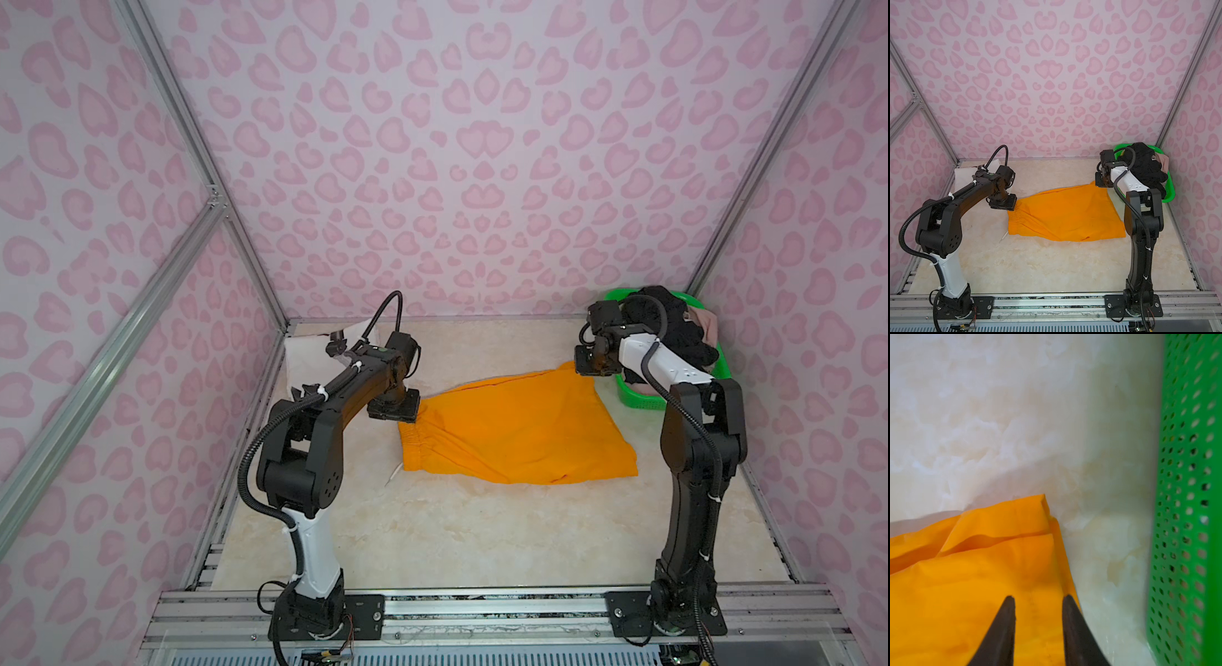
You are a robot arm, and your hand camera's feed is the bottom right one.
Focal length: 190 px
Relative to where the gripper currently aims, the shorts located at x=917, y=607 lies 9.2 centimeters to the left and 4.9 centimeters down.
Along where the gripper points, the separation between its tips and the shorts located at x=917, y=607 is 3.4 centimeters.
